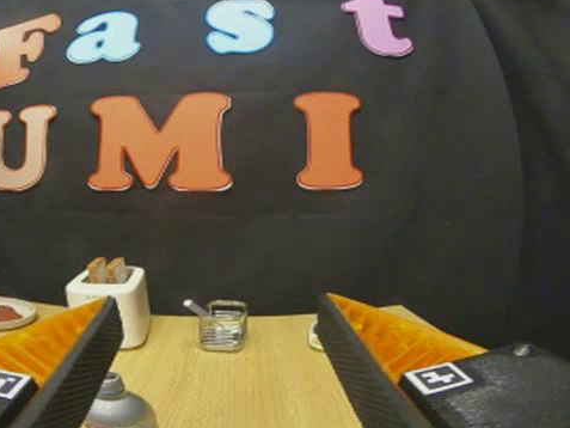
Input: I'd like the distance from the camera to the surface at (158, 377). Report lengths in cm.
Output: 45.4
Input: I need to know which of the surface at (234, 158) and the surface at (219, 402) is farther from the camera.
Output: surface at (234, 158)
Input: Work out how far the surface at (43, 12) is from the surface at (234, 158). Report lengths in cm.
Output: 90.7
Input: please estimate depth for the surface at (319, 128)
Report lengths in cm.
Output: 83.9
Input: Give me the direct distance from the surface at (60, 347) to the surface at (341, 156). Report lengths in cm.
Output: 78.5
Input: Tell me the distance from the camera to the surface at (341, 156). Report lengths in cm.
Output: 83.7
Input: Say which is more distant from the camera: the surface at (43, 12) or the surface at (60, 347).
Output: surface at (43, 12)
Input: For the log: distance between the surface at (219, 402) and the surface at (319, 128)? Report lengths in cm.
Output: 67.5
